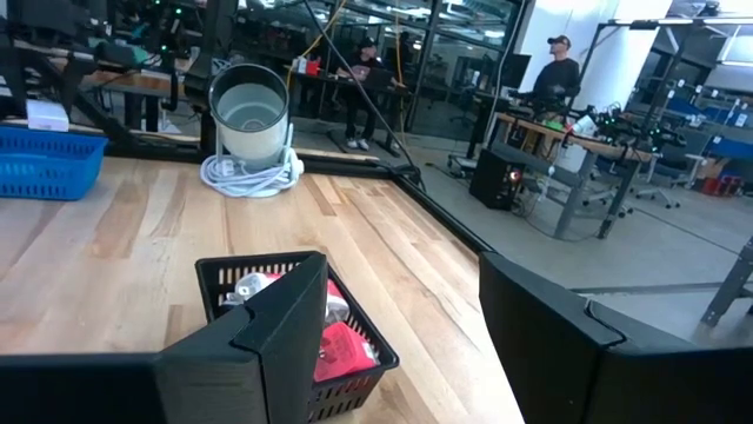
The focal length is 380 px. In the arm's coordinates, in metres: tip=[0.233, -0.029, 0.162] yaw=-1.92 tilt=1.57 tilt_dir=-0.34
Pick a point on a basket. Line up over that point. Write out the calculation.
Basket: at (341, 393)
Going straight down, the gripper lands: below the image
Gap right in the image: about -0.008 m
Gap up in the image: about 0.100 m
Image right, in the arm's axes = (cos(yaw), sin(yaw)) = (cos(-1.92), sin(-1.92)) = (-0.342, -0.940)
Image up, in the arm's axes = (-sin(yaw), cos(yaw)) = (0.940, -0.342)
Move = gap right * image right + gap up * image up = -0.008 * (-0.342, -0.940) + 0.100 * (0.940, -0.342) = (0.097, -0.027) m
New position = tip + move = (0.233, -0.029) + (0.097, -0.027) = (0.330, -0.056) m
Distance to move = sqrt(0.097^2 + (-0.027)^2) = 0.101 m
Lined up to begin with (within 0.02 m)? 0.101 >= 0.02, so no
